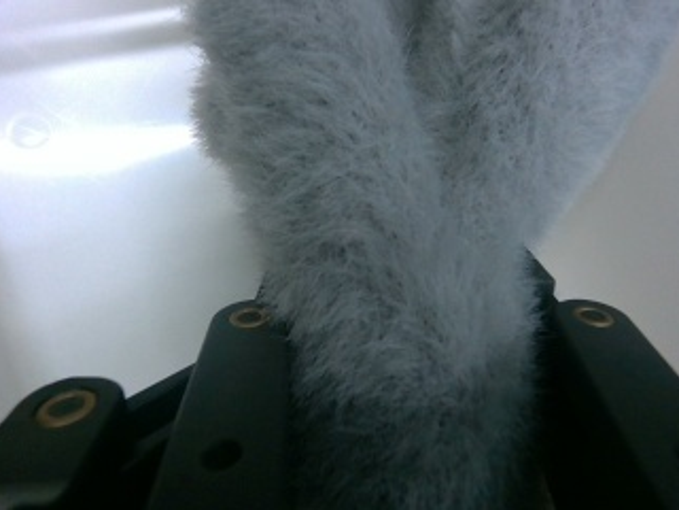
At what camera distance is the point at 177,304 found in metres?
0.157

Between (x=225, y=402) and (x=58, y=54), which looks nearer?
(x=225, y=402)

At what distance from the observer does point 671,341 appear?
215 mm

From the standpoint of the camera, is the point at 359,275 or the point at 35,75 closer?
the point at 359,275

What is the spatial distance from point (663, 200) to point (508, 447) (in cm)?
21.6

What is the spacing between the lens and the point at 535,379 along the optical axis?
0.241 ft

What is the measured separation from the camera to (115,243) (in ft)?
0.507

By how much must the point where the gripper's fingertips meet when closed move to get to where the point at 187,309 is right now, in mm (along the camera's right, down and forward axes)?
(-67, 16, 47)

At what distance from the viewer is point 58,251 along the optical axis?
0.150 m

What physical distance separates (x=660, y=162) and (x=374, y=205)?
8.94 inches

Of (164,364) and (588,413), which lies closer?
(588,413)

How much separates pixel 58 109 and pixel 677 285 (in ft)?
0.909

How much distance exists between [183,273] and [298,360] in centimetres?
9.9

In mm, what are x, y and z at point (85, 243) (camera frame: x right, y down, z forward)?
(-82, -4, 152)

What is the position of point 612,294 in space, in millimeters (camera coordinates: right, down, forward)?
(128, 18, 209)

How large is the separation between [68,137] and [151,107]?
0.091 ft

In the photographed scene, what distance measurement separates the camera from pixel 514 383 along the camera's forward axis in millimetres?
71

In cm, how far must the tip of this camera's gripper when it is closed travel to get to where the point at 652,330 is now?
17.3

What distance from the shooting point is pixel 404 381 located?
67mm

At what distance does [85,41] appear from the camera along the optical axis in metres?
0.159

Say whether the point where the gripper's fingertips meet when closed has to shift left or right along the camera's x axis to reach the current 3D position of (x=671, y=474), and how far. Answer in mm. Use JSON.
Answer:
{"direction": "right", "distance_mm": 19}

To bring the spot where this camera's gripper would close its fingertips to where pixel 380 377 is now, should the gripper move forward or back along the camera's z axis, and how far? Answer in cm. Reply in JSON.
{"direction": "back", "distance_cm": 4.4}

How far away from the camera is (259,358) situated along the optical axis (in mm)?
69

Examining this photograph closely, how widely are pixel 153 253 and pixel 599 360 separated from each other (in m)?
0.136

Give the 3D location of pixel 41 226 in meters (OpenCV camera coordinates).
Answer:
(-0.094, -0.009, 0.150)
